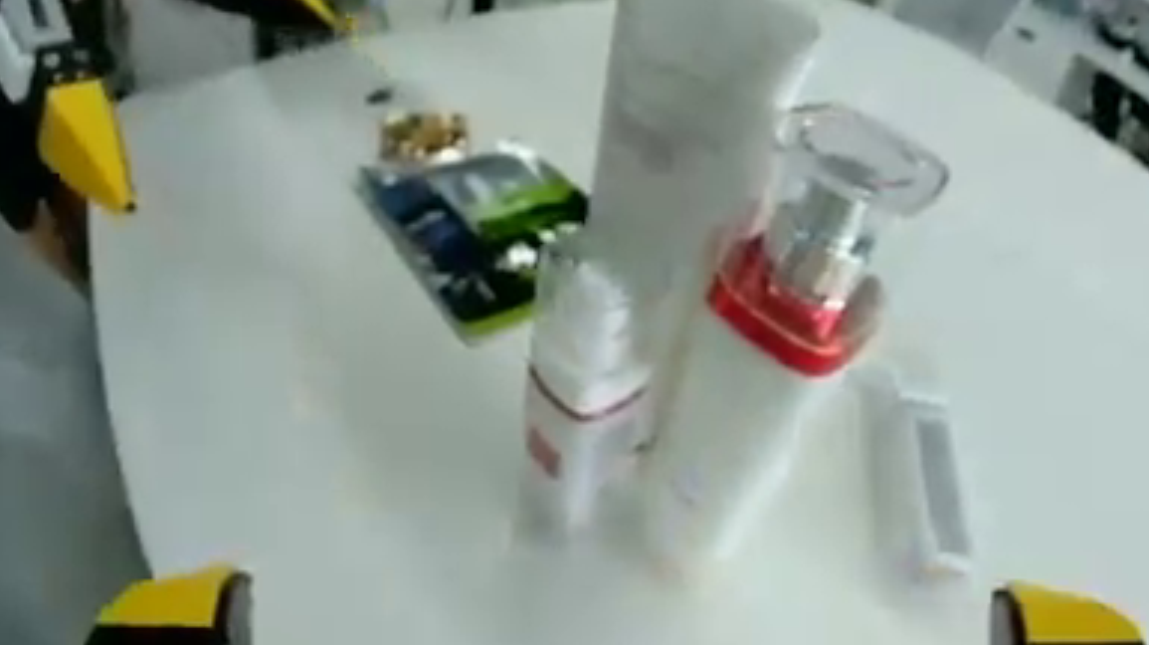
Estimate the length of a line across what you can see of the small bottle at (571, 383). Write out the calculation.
True span ≈ 3.3 cm
Edges: (529, 382), (649, 386)
Apparent span = √((649 - 529)² + (386 - 382)²) = 120 px
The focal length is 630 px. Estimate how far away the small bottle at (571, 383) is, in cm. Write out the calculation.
Depth = focal length × true span / apparent span = 630 × 3.3 / 120 = 17.3 cm
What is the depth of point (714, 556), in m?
0.208
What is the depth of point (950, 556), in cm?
20.9
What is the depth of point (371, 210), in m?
0.354
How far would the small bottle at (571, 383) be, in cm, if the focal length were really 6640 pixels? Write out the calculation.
Depth = focal length × true span / apparent span = 6640 × 3.3 / 120 = 182.6 cm
